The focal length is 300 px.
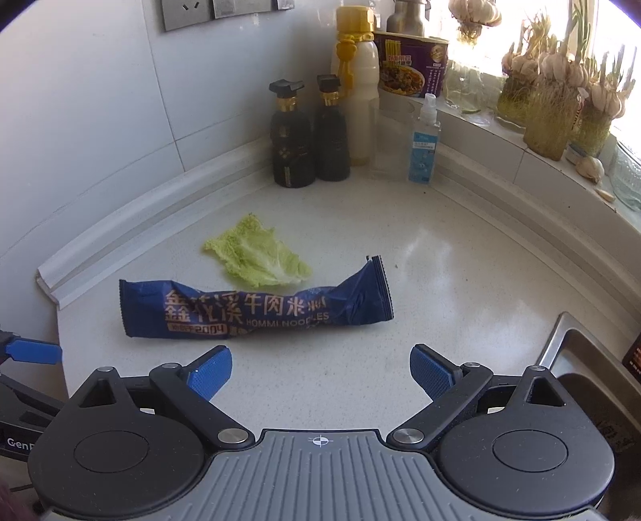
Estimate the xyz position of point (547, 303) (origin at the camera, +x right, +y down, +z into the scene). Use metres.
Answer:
(0.262, 0.032, 0.282)

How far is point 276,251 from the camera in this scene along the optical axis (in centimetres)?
33.2

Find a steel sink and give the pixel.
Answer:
(585, 361)

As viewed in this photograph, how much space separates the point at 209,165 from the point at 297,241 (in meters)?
0.168

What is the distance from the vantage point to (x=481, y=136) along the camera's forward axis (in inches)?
13.26

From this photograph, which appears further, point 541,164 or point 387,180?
point 387,180

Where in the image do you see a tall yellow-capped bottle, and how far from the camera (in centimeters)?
(359, 92), 35.7 centimeters

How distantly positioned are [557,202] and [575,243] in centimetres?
5.9

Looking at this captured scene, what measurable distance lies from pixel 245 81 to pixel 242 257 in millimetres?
237

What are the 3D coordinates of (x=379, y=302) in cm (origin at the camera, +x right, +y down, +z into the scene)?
(4.8, 2.3, 26.3)

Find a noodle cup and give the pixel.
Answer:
(413, 64)

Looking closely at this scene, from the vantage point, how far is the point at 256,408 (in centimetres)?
22.2

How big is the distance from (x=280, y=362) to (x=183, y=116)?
0.309m

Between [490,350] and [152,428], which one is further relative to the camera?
[490,350]

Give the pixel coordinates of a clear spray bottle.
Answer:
(425, 140)

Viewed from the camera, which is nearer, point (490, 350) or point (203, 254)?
point (490, 350)

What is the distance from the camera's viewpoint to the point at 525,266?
1.047 ft

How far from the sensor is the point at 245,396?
22.8cm

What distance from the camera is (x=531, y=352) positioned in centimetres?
24.4

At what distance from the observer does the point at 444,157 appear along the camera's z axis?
0.391 meters

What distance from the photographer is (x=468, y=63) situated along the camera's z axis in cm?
32.3
